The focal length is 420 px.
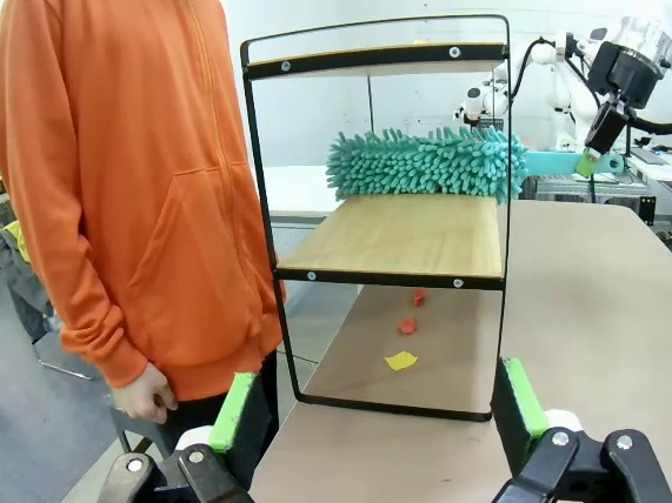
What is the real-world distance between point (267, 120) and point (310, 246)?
1942 millimetres

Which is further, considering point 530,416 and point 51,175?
point 51,175

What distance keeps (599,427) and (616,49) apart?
0.43 m

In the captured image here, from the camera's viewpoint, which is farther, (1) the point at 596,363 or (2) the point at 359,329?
(2) the point at 359,329

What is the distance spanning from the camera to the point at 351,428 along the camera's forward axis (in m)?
0.40

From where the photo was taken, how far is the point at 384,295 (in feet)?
2.14

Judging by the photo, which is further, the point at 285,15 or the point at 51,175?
the point at 285,15

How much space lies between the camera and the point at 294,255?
0.40 meters

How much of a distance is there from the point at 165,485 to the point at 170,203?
0.47 metres

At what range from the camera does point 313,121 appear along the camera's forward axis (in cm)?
282.5

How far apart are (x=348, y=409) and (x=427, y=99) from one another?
333.3 centimetres

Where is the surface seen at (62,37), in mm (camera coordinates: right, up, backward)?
(-323, 253, -381)

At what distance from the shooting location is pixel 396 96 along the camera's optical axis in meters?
3.42

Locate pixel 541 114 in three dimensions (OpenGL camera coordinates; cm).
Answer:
(160.6, 109.1, -295.2)

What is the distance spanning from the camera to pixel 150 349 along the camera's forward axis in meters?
0.54

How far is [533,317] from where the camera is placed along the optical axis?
0.54 meters

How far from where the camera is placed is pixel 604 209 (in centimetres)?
92.2

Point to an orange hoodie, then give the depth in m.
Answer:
(121,160), 0.467 m
